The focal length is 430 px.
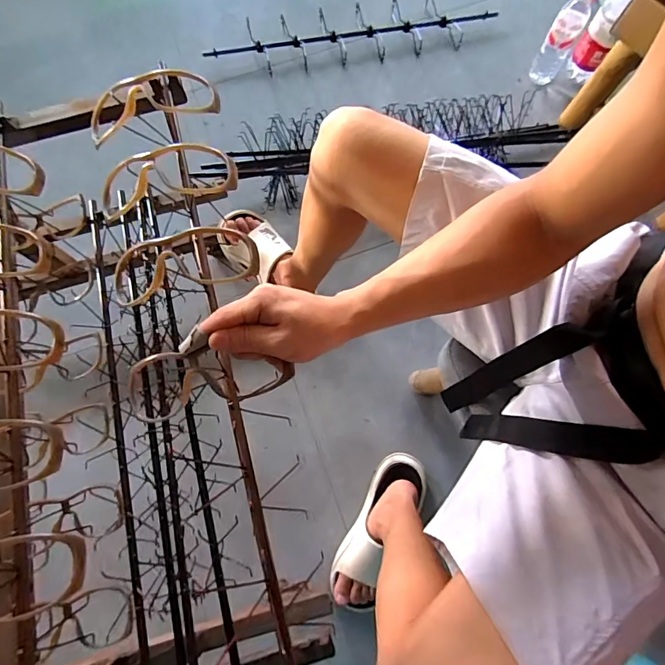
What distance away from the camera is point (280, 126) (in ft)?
2.673

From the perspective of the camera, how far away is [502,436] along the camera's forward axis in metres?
0.486

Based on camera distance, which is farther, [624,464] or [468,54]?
[468,54]

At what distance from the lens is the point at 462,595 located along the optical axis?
1.318 feet

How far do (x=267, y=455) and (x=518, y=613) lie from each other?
1.557 feet

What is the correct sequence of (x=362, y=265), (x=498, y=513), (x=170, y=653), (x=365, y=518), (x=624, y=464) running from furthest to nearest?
(x=362, y=265) → (x=365, y=518) → (x=170, y=653) → (x=498, y=513) → (x=624, y=464)

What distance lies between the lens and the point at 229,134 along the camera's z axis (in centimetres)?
95.6

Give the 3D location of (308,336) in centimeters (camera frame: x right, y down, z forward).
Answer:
(-1.9, 0.2, 34.0)

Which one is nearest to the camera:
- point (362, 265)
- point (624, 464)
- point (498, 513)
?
point (624, 464)

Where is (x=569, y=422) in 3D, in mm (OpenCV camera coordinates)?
(227, 85, 427)

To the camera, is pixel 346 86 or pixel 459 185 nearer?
pixel 459 185

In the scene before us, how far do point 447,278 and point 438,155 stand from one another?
0.156 meters

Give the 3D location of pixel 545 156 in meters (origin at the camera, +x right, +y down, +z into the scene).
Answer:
(0.437, -0.364, 0.885)

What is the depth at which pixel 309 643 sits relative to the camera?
51.3 cm

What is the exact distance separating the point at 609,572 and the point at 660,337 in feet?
0.652

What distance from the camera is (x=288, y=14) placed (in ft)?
3.349

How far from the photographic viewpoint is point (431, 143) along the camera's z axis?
441 mm

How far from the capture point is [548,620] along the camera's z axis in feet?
1.174

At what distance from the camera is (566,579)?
370 mm

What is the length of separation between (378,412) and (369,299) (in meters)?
0.482

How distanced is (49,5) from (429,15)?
1.078 meters

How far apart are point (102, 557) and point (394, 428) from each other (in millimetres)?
489

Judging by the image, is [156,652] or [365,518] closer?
[156,652]
